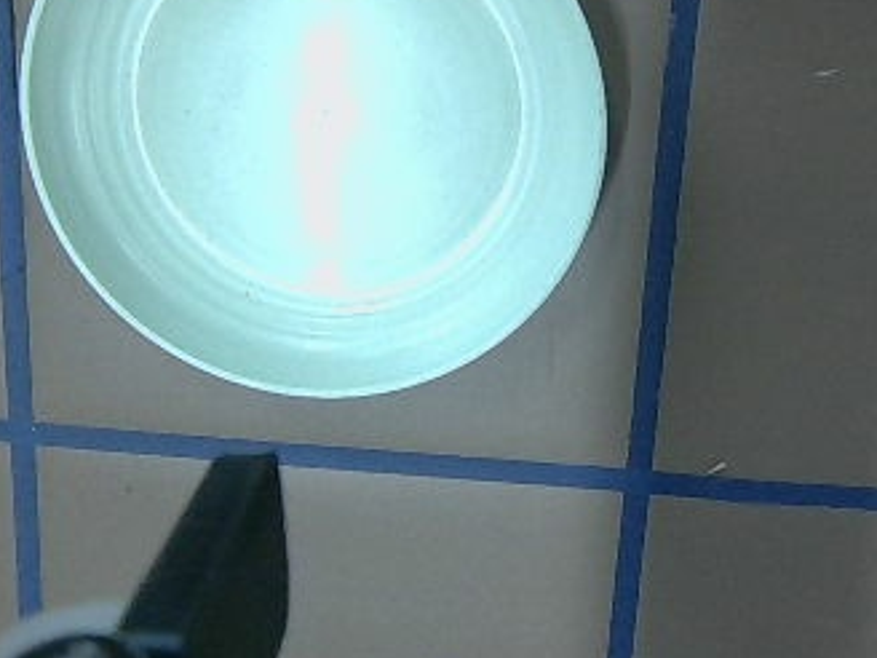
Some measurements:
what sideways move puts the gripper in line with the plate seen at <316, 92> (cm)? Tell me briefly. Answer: Something like 10 cm to the left.
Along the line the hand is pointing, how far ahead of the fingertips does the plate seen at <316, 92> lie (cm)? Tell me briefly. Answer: 28 cm from the fingertips.
